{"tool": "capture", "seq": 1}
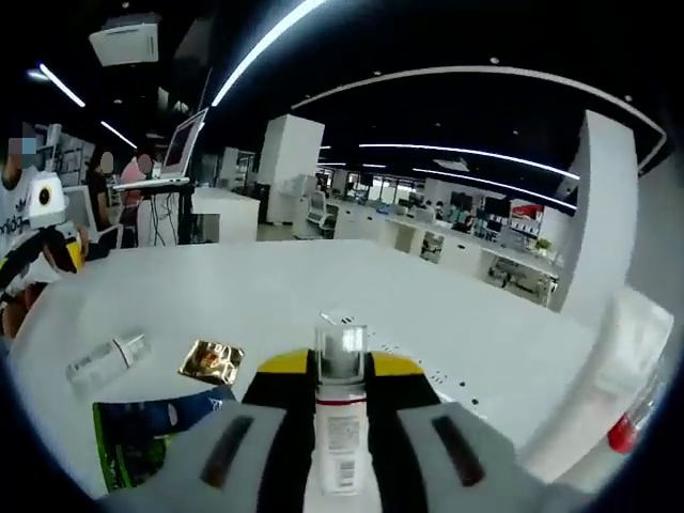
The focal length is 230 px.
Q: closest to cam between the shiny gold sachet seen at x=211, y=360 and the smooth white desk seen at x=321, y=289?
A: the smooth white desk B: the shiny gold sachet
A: B
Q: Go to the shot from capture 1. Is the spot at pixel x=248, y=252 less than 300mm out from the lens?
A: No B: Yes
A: A
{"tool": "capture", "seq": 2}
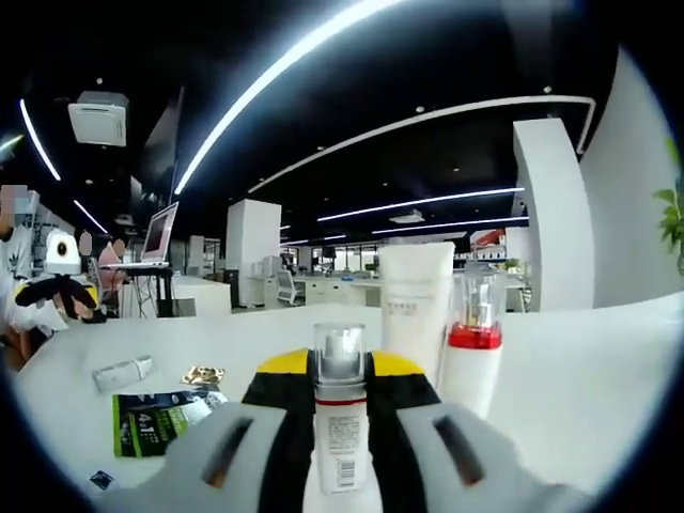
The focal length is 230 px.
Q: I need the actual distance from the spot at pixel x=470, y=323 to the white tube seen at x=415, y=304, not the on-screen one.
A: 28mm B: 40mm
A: B
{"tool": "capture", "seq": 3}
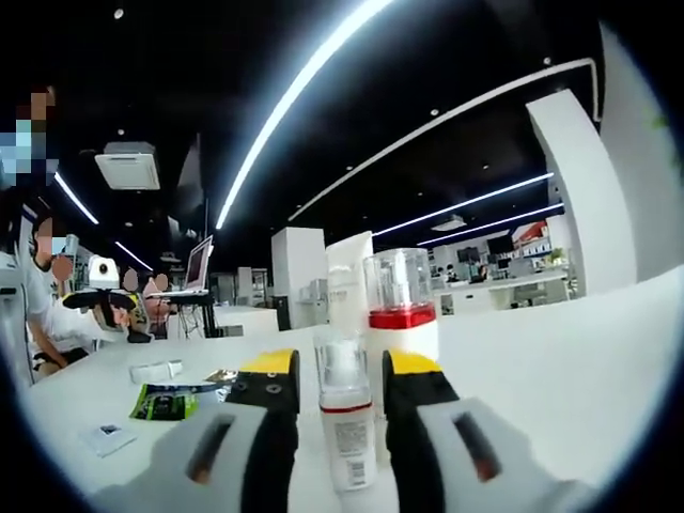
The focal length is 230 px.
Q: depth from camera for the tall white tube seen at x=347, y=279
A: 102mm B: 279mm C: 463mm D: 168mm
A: D
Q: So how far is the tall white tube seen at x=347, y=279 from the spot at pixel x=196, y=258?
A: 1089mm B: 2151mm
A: A
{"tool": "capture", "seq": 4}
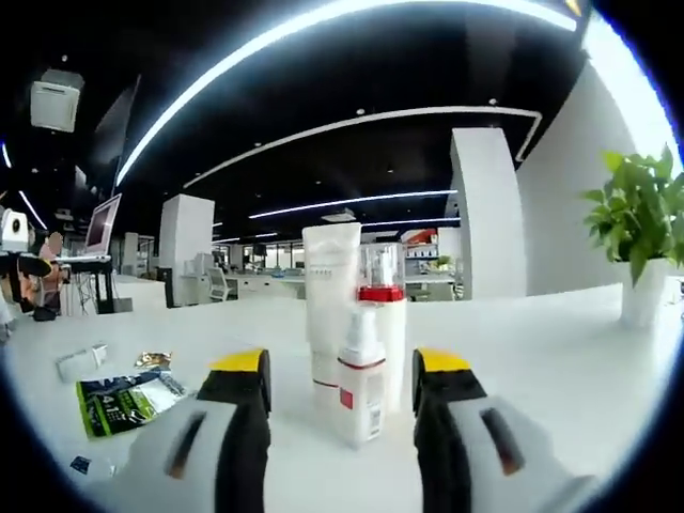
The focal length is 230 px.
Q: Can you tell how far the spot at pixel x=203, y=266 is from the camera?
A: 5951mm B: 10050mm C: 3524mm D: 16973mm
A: C
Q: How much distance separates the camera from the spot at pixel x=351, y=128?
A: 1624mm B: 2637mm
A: B
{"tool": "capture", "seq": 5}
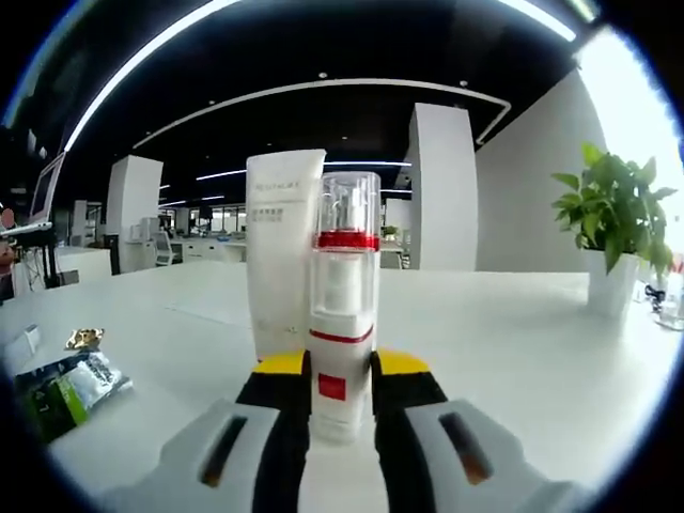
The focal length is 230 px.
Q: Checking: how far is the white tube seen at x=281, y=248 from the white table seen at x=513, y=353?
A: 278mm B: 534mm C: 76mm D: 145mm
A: A
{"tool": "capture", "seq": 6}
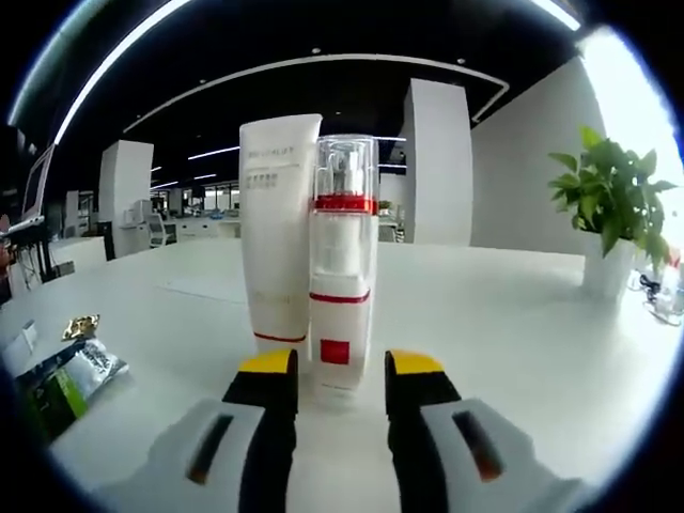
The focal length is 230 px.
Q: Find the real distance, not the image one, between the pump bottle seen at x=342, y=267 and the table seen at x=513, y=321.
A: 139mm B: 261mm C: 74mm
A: B
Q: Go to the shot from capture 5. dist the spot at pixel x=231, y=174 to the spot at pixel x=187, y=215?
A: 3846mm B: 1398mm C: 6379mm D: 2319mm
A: B
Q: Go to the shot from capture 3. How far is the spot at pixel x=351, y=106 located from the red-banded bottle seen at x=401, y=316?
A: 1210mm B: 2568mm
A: B
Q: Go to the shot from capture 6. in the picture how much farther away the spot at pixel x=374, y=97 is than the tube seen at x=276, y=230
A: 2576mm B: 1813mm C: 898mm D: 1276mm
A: A
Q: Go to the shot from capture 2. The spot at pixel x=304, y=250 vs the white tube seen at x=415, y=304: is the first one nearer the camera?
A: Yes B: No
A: B
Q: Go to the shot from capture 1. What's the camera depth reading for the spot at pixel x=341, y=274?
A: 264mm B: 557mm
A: B
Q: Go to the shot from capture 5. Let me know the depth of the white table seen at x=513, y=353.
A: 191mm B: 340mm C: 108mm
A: A
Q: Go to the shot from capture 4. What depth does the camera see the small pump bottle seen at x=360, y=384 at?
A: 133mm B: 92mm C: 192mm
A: A
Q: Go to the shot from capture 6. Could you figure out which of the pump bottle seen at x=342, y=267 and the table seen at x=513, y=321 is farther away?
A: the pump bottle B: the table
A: B
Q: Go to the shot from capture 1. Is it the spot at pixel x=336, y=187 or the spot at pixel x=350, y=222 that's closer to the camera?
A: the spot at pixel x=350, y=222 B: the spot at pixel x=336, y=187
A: A
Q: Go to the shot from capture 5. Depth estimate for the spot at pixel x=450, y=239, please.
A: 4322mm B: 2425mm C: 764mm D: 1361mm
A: B
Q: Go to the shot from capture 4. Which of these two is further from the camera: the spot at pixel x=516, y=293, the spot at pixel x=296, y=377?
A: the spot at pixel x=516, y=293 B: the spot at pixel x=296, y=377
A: A
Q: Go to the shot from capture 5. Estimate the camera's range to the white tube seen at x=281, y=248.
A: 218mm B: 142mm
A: B
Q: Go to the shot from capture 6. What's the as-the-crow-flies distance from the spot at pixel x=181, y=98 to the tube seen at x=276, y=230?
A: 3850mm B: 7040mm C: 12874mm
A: A
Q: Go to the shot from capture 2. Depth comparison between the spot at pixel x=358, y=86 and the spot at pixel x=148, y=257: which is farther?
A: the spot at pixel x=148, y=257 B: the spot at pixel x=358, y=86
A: B
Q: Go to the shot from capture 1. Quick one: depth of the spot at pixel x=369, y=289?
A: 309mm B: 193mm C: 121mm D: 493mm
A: D
